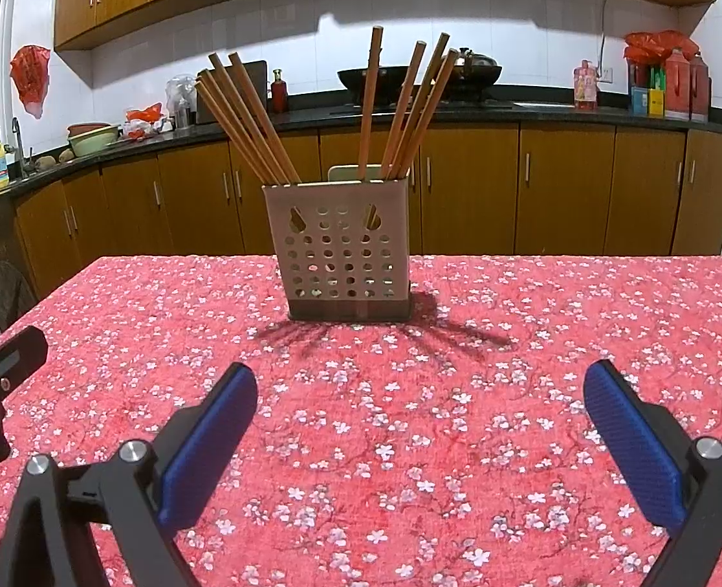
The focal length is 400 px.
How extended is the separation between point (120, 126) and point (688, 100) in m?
3.119

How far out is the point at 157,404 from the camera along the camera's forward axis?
0.308 metres

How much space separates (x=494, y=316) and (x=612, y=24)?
2.112 m

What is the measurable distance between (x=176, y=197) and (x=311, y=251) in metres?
1.497

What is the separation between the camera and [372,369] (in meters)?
0.335

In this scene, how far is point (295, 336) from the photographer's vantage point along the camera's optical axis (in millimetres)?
389

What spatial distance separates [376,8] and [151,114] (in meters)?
1.378

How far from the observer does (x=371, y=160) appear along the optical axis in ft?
4.699

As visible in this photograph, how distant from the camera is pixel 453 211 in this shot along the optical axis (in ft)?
4.904

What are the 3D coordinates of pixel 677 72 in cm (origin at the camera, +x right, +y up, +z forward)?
(143.3, 100.6, 118.2)

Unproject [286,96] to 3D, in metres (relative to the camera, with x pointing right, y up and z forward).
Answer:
(-0.408, 0.980, 1.817)

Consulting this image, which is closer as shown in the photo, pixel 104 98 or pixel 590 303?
pixel 590 303

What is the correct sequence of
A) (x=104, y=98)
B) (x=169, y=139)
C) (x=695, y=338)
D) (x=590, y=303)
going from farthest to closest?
(x=104, y=98) → (x=169, y=139) → (x=590, y=303) → (x=695, y=338)

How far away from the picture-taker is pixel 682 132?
1171mm

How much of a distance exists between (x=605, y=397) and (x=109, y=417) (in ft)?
1.188

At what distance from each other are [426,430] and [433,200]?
1.315 meters

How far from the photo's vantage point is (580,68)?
4.970ft

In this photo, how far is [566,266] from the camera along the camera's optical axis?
1.526 feet

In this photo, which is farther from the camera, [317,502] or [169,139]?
[169,139]

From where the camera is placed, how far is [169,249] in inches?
68.18

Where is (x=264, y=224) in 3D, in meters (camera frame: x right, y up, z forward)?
(-0.405, 0.277, 1.612)

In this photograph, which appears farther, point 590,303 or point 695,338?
point 590,303

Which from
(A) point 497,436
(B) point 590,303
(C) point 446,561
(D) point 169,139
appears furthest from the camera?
(D) point 169,139
